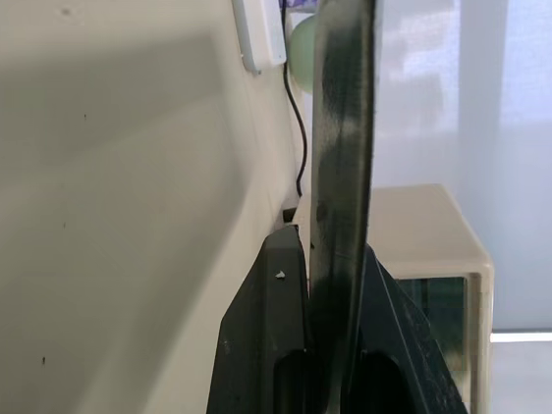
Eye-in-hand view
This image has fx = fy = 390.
**Where along the depth axis is point 335,375, counting from the camera?
a. 3 centimetres
b. 6 centimetres**
b. 6 centimetres

**Which object, point 317,312 or point 542,8, has more distance to the camera?
a. point 542,8
b. point 317,312**
a. point 542,8

**How far is point 413,333 from me, looking through this camera?
a. 7 centimetres
b. 9 centimetres**
a. 7 centimetres

**At what distance from the camera does point 400,357 appear?
a. 9 centimetres
b. 6 centimetres
c. 13 centimetres**
b. 6 centimetres

**Point 459,51 to point 242,348, how far?
a. 139 centimetres
b. 235 centimetres
c. 49 centimetres
d. 83 centimetres**
d. 83 centimetres

**Quick one: point 459,51 nearer the lens than point 242,348?
a. No
b. Yes**
a. No

**Determine the distance from point 542,8 to point 317,312.
a. 168 centimetres
b. 88 centimetres**
b. 88 centimetres

**Judging from the image, how far is point 400,357 from point 335,375? Round it.**
1 centimetre

